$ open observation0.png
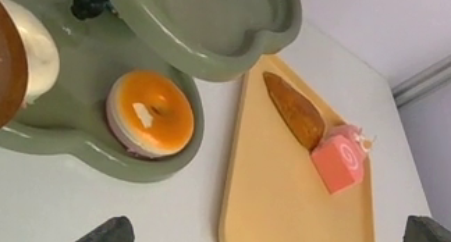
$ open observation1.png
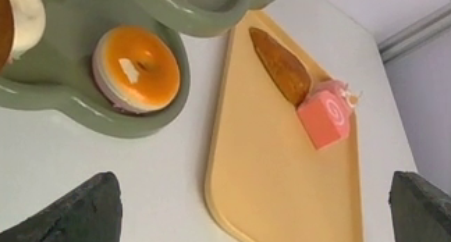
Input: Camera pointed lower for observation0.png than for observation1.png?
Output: No
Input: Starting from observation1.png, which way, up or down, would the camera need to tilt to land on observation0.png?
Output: Up
